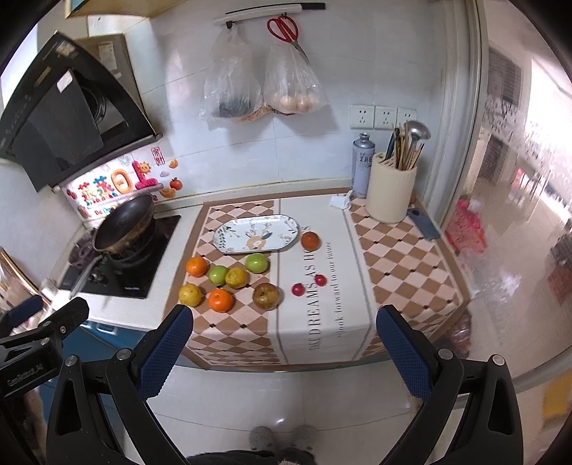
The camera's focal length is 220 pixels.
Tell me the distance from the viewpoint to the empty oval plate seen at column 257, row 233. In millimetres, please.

728 mm.

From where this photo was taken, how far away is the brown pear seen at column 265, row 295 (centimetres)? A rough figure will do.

51 cm.

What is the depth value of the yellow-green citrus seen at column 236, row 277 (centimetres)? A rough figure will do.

56 cm.

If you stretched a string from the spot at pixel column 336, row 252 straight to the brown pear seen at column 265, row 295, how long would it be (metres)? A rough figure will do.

0.26 m.

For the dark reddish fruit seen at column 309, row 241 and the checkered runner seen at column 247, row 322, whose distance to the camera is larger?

The dark reddish fruit.

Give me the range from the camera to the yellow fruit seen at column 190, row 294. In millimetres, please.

536 mm.

